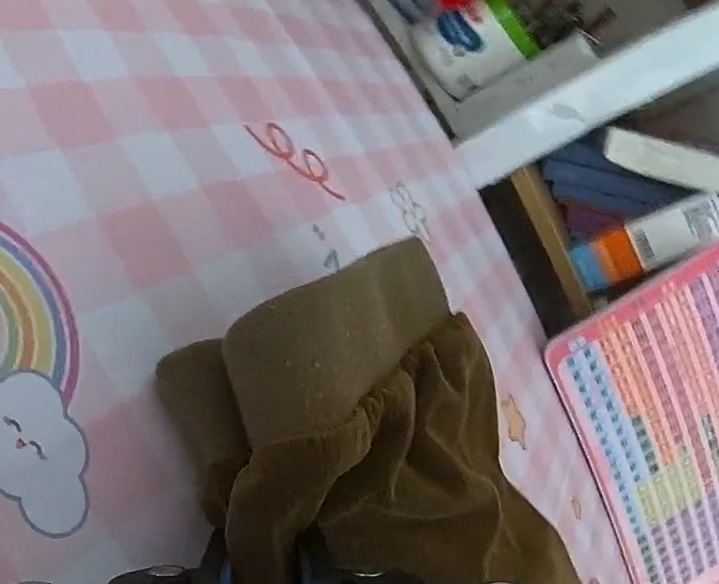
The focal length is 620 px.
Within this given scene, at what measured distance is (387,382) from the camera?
0.531ft

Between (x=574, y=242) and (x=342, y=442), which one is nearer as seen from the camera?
(x=342, y=442)

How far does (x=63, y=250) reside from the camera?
0.156m

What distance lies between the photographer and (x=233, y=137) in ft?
0.819

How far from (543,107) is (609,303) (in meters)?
0.172

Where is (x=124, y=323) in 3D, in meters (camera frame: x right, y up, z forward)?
(-0.065, -0.008, 0.164)

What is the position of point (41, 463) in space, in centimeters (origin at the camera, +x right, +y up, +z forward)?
(-7.3, -3.8, 12.5)

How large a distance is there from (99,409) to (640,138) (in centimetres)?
42.6

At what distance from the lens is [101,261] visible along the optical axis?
0.166 meters

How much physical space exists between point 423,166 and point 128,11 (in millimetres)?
239

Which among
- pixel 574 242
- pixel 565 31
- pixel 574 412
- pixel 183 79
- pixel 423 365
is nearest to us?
pixel 423 365

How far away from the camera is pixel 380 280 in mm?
175

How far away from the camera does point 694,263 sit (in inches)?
17.80

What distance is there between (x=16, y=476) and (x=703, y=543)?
572 millimetres

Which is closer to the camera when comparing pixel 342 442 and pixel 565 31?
pixel 342 442

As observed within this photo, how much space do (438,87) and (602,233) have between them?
199 mm

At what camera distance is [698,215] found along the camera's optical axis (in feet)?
1.486

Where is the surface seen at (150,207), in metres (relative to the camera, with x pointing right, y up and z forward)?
(-0.066, 0.029, 0.192)

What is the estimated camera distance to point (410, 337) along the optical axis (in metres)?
0.184

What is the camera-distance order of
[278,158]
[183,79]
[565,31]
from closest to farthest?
[183,79]
[278,158]
[565,31]

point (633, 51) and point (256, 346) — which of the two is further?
point (633, 51)

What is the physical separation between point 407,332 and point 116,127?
11.8 cm

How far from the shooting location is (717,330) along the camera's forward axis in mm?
459
